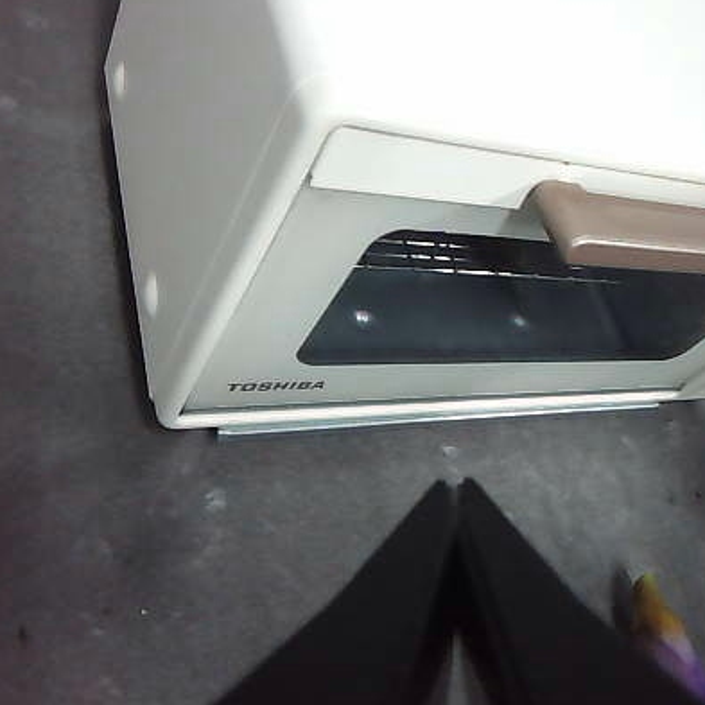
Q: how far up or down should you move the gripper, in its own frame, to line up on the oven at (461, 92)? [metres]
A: Up by 0.046 metres.
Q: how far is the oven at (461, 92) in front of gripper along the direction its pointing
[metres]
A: Approx. 0.140 metres.
